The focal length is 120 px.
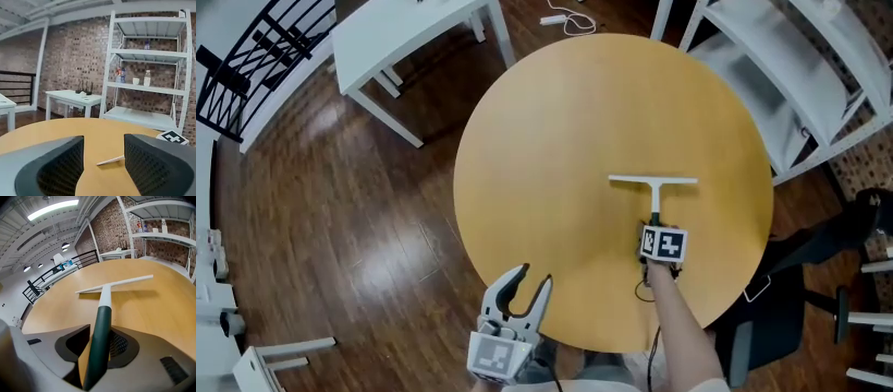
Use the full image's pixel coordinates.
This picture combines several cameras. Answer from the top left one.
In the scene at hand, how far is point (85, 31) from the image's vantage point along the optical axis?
2.350 metres

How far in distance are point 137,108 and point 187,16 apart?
1.560 metres

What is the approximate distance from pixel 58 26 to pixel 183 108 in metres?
3.274

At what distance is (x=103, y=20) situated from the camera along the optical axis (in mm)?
2125

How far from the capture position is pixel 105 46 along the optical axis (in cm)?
216.8

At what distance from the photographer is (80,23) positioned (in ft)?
7.868

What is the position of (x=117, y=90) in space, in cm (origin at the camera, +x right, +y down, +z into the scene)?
(34.5, -13.5, 206.6)

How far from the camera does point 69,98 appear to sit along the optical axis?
167.8cm

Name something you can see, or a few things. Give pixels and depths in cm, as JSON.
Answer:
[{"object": "squeegee blade", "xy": [110, 161], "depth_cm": 46.5}]

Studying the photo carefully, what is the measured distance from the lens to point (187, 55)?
1024 millimetres

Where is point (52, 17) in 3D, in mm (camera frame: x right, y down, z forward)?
(-1382, -2272, 2802)

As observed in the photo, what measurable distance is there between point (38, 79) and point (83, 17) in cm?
201.0

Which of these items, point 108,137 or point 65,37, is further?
point 65,37

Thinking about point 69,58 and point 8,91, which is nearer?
point 69,58

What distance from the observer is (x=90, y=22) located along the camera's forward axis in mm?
2263

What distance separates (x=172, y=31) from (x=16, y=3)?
4010 millimetres

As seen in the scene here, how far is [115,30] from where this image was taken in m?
2.024

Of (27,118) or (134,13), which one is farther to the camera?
(27,118)
